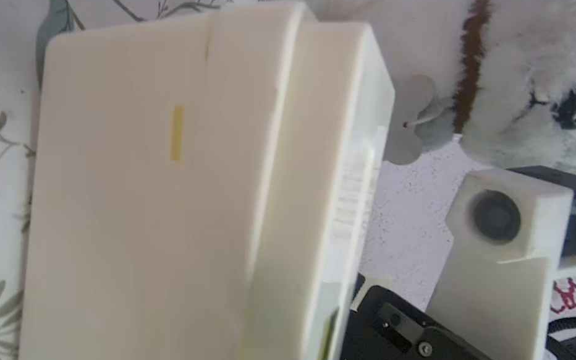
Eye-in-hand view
distant one of pixel <436, 62>, the dispenser near <138, 220>: pixel <436, 62>
pixel <542, 255> depth from viewpoint (inches): 8
the dispenser near <138, 220> / pixel <542, 255> distance (inches): 7
farther-by pixel <534, 230> vs pixel <18, 257> (inches): 3
pixel <446, 56> depth (inches): 11
sensor-to-pixel <22, 224> distance (inches): 5
sensor-to-pixel <150, 223> distance (inches): 4
d(pixel <22, 224>, pixel <534, 230>) (inches): 8
